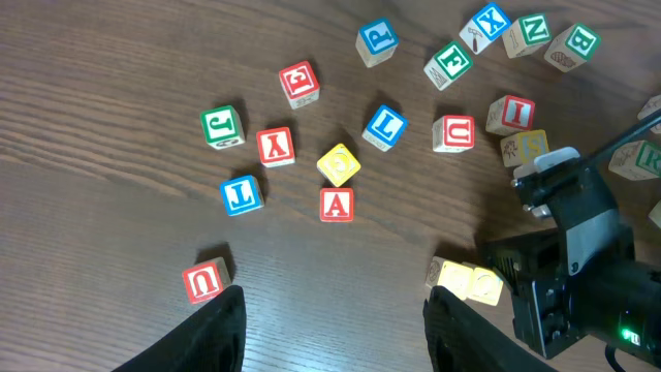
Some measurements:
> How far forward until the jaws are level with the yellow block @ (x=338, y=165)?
Approximately 0.215m.
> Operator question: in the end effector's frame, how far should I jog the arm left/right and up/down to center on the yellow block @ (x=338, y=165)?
Right 0.005m, down 0.047m.
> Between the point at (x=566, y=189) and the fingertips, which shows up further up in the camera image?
The point at (x=566, y=189).
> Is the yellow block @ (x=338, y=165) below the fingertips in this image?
No.
